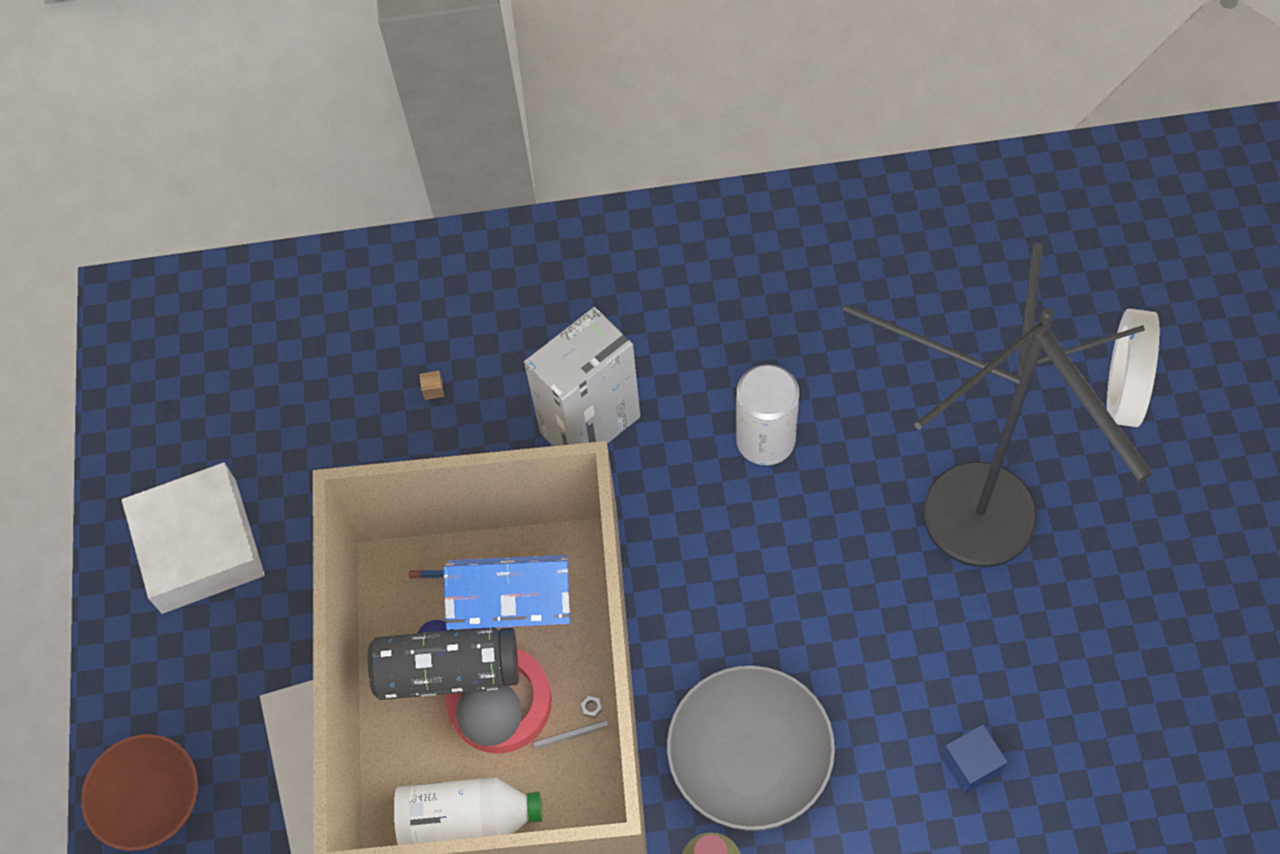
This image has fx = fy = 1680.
The depth at pixel x=22, y=68 is 3.37 m.
From where the picture was taken, the can at x=766, y=414 is about 1.77 m away.
The block at x=973, y=759 lies at roughly 1.68 m from the camera.
Looking through the camera, the bowl at x=750, y=748 is about 1.73 m away.
Pixel x=1229, y=87 appears at a camera distance of 2.65 m.
